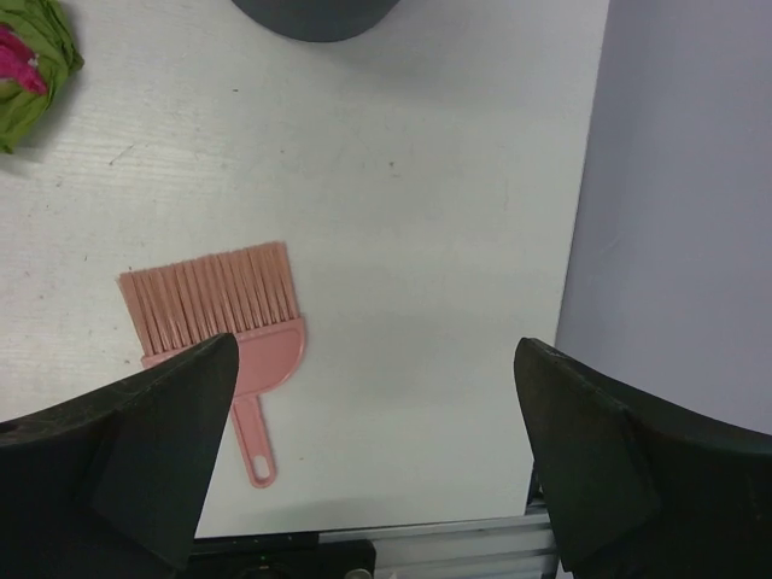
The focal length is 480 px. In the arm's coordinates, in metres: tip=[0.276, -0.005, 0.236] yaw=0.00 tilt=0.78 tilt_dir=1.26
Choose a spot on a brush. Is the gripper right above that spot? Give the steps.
Brush: pixel (237, 292)
Going straight down, the gripper lands at: (290, 271)
Offset right in the image: about -0.041 m
Offset up in the image: about -0.015 m
Image right, in the arm's axes = (cos(yaw), sin(yaw)) = (cos(0.00), sin(0.00)) = (1.000, 0.000)
Image up, in the arm's axes = (-sin(yaw), cos(yaw)) = (0.000, 1.000)
Move = offset right * image right + offset up * image up = -0.041 * (1.000, 0.000) + (-0.015) * (0.000, 1.000) = (-0.041, -0.015) m
Goal = tip + move = (0.276, -0.005) + (-0.041, -0.015) = (0.235, -0.020) m
Distance to move = sqrt((-0.041)^2 + (-0.015)^2) = 0.044 m
Lined up (within 0.02 m)? 0.044 >= 0.02, so no
